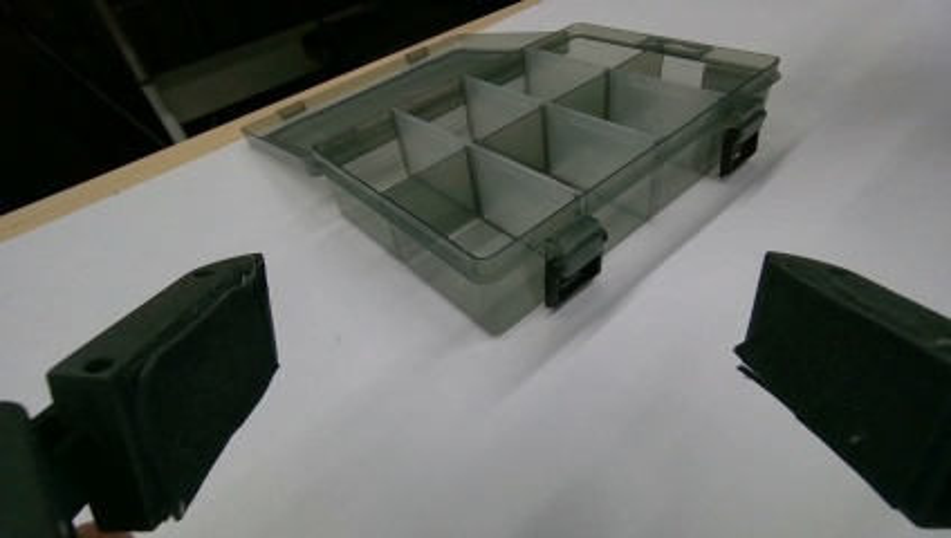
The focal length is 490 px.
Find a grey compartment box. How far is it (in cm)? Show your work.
Pixel: (490, 216)
Endpoints: (367, 231), (772, 56)
Size in pixels = sqrt((772 - 367)^2 + (231 - 56)^2) = 441 px
True size ≈ 21.5 cm
Depth = focal length * true size / size in pixels = 490 * 21.5 / 441 = 23.9 cm
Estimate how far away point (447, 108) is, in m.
0.276
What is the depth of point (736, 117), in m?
0.219
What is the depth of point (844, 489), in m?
0.132
